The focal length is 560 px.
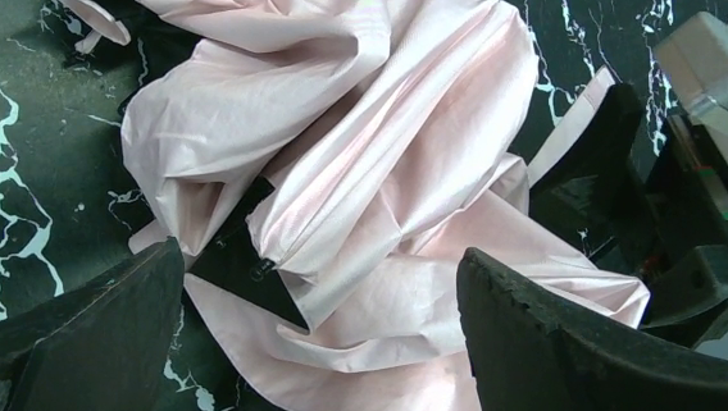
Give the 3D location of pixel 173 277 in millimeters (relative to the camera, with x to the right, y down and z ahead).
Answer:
(-49, 18, 140)

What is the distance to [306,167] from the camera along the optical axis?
0.506ft

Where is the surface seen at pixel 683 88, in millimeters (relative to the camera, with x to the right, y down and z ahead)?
(122, -45, 218)

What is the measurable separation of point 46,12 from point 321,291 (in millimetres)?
179

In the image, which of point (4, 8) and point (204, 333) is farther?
point (204, 333)

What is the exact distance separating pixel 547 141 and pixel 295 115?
27.7 cm

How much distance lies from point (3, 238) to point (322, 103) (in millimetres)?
164

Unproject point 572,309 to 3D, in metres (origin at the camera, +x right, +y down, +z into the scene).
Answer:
(0.035, 0.018, 0.098)

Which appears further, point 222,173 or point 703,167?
point 703,167

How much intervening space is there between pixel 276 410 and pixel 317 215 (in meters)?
0.195

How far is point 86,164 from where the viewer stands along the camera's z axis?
24.3 cm

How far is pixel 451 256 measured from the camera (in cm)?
22.6

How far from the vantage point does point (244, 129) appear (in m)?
0.166

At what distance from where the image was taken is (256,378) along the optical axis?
23.4 centimetres

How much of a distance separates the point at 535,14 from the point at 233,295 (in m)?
0.296

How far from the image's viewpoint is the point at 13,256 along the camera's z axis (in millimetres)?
231

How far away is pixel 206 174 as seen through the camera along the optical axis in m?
0.171

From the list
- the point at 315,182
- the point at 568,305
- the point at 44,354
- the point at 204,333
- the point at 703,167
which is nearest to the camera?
the point at 44,354

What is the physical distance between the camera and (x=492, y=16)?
200 millimetres

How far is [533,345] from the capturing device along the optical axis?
3.77 inches

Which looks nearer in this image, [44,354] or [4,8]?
[44,354]

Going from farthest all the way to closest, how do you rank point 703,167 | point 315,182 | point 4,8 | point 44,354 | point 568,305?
point 703,167, point 4,8, point 315,182, point 568,305, point 44,354

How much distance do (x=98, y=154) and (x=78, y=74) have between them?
0.037 m
